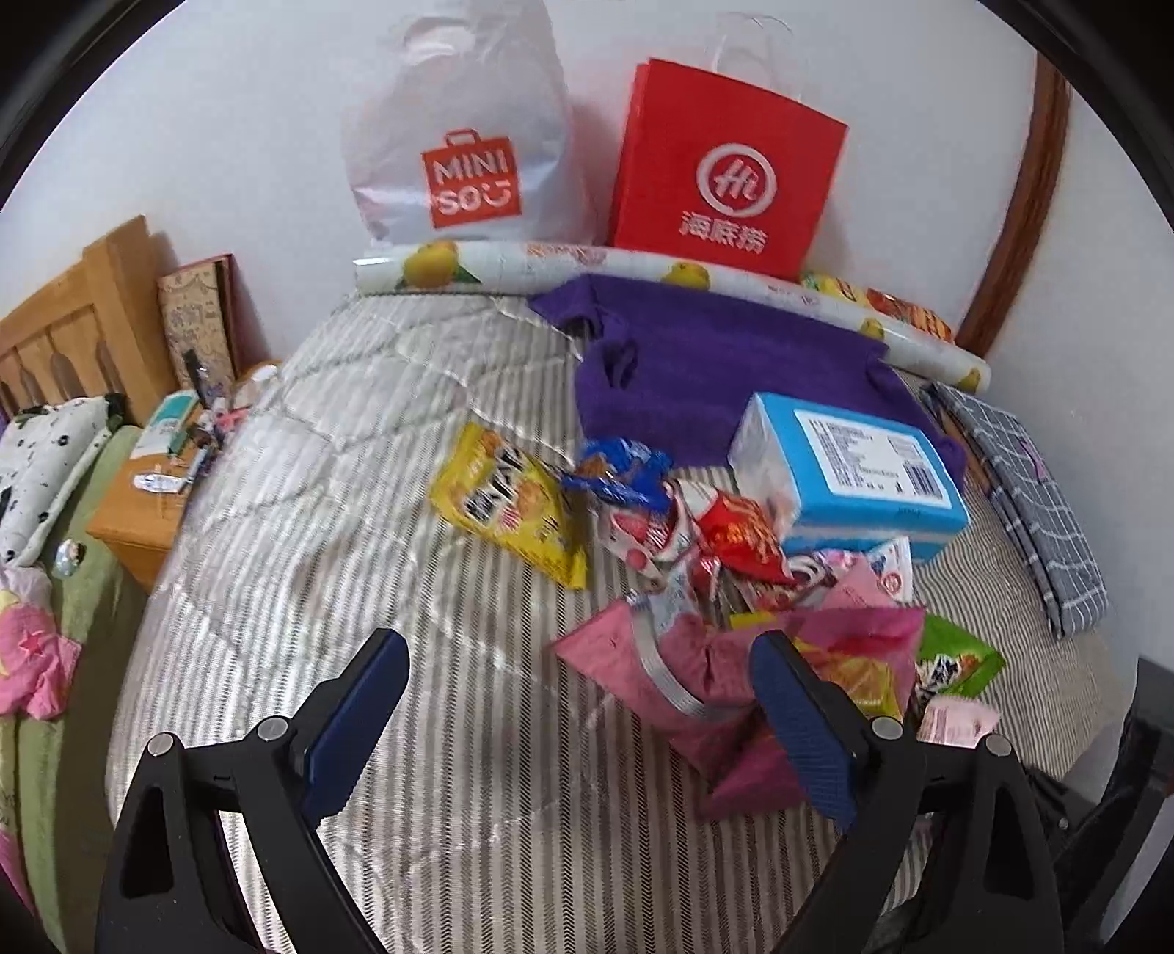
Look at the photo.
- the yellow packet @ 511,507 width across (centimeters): 4.4
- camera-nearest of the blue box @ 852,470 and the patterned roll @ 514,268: blue box
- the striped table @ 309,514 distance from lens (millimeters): 224
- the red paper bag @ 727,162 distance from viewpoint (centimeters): 34.1
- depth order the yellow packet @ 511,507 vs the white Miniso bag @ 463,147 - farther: white Miniso bag
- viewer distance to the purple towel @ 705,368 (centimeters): 36.5
